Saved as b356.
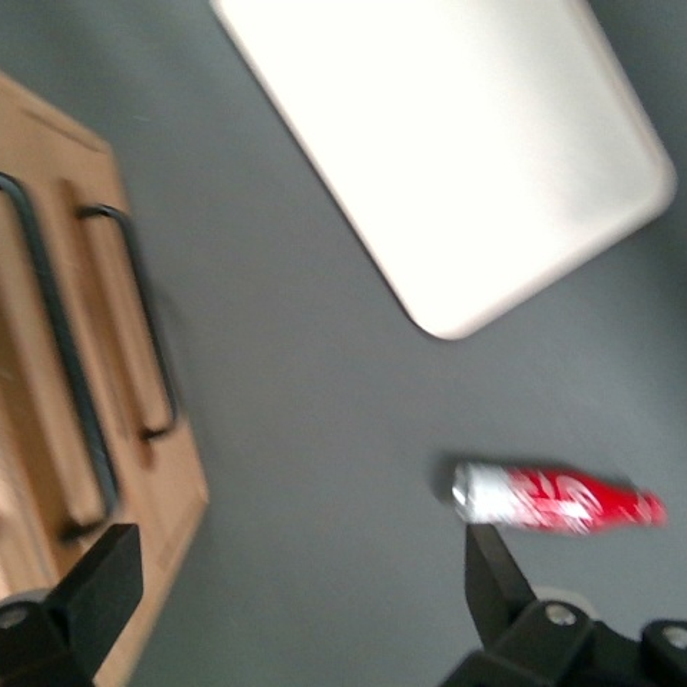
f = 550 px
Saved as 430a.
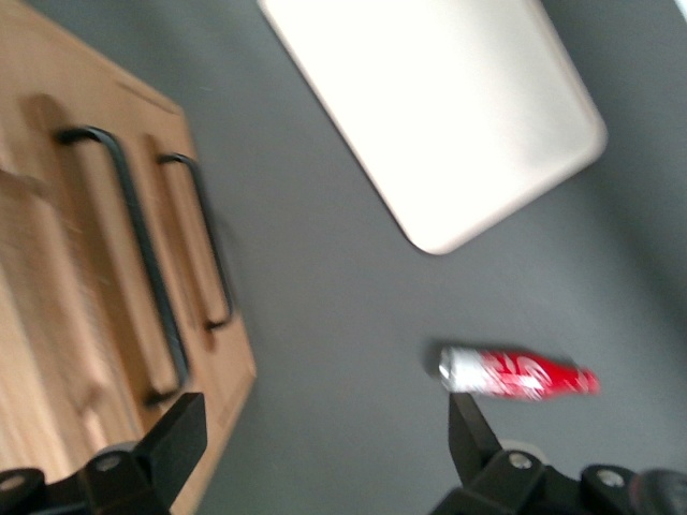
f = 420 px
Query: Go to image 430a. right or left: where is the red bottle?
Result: right
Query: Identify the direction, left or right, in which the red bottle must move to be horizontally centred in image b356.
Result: left
